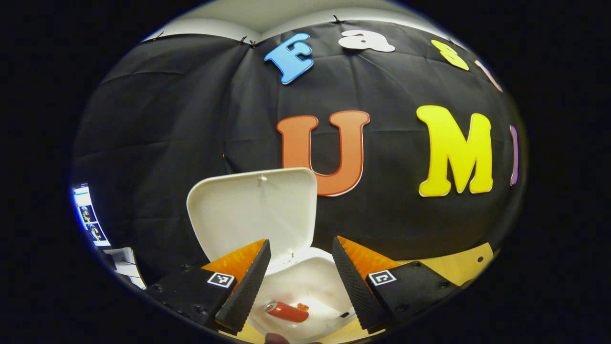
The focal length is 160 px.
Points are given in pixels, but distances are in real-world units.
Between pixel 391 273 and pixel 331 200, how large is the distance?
0.421 metres

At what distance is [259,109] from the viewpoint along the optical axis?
1.803 feet

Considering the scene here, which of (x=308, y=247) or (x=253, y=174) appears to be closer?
(x=253, y=174)

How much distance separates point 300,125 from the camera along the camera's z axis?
19.61 inches

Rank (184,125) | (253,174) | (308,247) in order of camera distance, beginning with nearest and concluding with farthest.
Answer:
(253,174) → (308,247) → (184,125)

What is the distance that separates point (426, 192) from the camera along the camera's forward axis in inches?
13.47

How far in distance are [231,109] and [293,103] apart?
0.295 metres

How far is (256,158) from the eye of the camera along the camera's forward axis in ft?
1.842

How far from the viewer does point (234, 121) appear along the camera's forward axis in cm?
57.0

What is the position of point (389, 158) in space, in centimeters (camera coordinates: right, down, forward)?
(24.6, -5.7, 39.2)

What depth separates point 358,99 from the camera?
1.350 feet

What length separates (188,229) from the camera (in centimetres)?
48.2

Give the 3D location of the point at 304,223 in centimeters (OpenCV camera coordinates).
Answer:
(-0.1, 9.3, 24.9)

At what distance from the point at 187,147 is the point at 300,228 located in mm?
576

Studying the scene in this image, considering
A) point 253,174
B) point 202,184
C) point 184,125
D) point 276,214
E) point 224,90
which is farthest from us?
point 224,90

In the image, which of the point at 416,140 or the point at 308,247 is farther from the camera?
the point at 416,140

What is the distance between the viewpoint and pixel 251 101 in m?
0.554

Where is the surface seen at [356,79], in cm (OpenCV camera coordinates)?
(17.6, -37.5, 40.2)

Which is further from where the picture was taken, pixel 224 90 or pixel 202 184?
pixel 224 90

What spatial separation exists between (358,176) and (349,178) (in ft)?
0.096

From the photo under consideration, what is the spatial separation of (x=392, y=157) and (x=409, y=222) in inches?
9.49

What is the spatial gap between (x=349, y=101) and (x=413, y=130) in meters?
0.225

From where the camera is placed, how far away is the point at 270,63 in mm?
529
